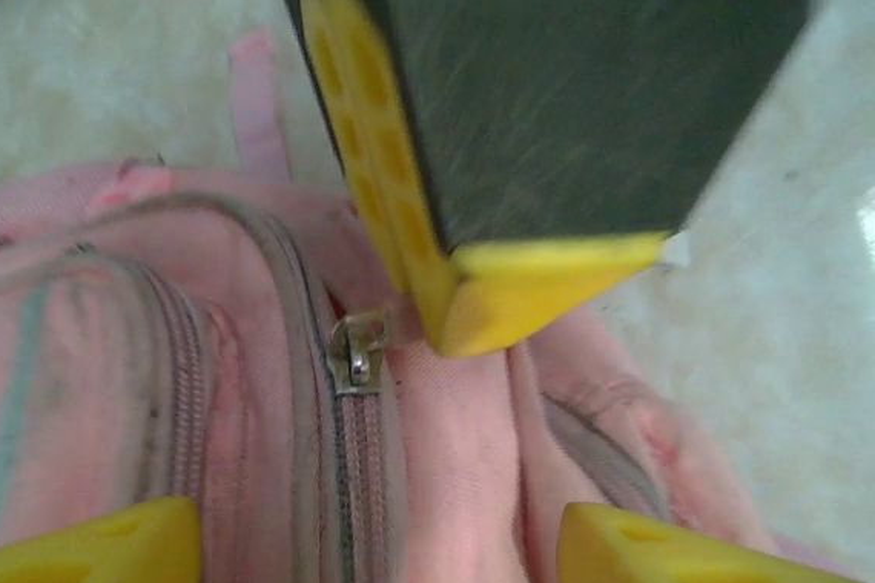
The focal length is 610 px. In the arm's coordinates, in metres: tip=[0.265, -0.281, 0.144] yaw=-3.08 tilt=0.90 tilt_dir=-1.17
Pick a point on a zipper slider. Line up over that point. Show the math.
Zipper slider: at (358, 338)
Going straight down, the gripper lands at: (415, 534)
Error right in the picture ≈ -0.009 m
Error up in the picture ≈ 0.037 m
Picture right, in the arm's axes = (cos(yaw), sin(yaw)) = (cos(-3.08), sin(-3.08)) = (-0.998, -0.062)
Picture up, in the arm's axes = (-sin(yaw), cos(yaw)) = (0.062, -0.998)
Move = error right · picture right + error up · picture up = -0.009 · (-0.998, -0.062) + 0.037 · (0.062, -0.998) = (0.011, -0.036) m
Goal = tip + move = (0.265, -0.281) + (0.011, -0.036) = (0.276, -0.317) m
Distance to move = √(0.011² + (-0.036)²) = 0.038 m
Lined up to begin with (within 0.02 m)? 0.038 ≥ 0.02, so no
